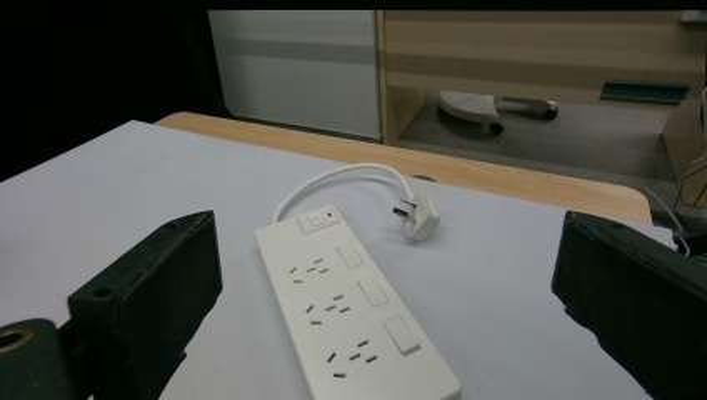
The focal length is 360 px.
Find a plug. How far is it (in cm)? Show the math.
Pixel: (421, 217)
Endpoints: (409, 200), (427, 235)
Size in pixels = sqrt((427 - 409)^2 + (235 - 200)^2) = 39 px
Physical size ≈ 3.7 cm
Distance = focal length * physical size / size in pixels = 360 * 3.7 / 39 = 34.2 cm
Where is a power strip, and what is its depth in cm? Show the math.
Pixel: (369, 355)
Endpoints: (291, 337), (399, 298)
Size in pixels = sqrt((399 - 291)^2 + (337 - 298)^2) = 115 px
Physical size ≈ 8.4 cm
Distance = focal length * physical size / size in pixels = 360 * 8.4 / 115 = 26.3 cm
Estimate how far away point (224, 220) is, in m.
0.41
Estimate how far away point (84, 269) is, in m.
0.36
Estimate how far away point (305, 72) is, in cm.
162.0
